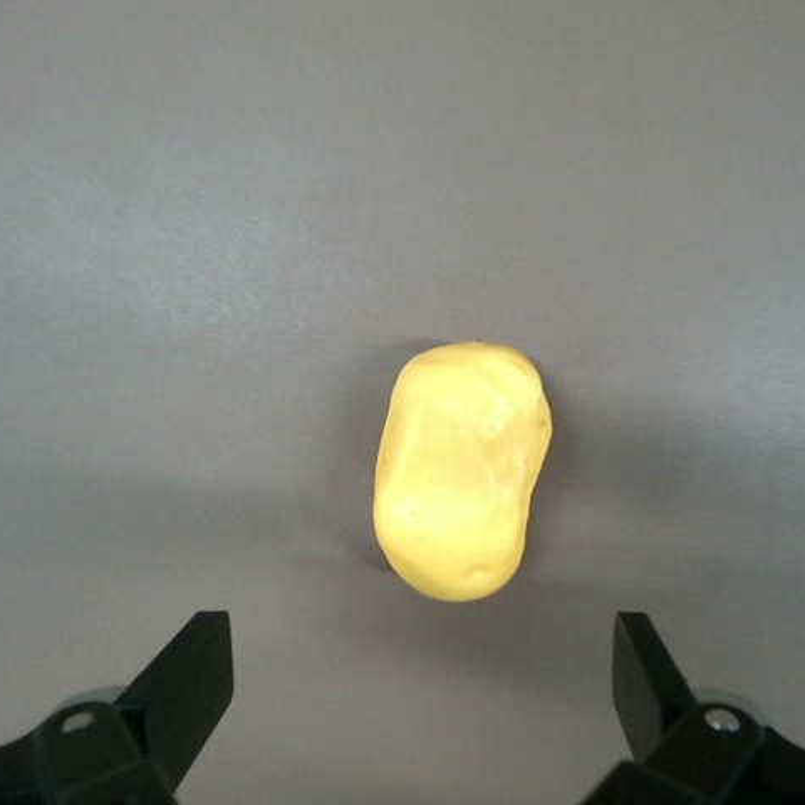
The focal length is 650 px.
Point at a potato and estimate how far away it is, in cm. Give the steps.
Location: (462, 472)
Opposite edges: (429, 596), (488, 344)
Size in the image = √((488 − 429)² + (596 − 344)²) = 259 px
True size ≈ 8.5 cm
Depth = focal length × true size ÷ size in the image = 650 × 8.5 ÷ 259 = 21.3 cm
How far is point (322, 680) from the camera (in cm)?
25.7
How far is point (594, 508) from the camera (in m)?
0.256
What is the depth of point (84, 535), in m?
0.250
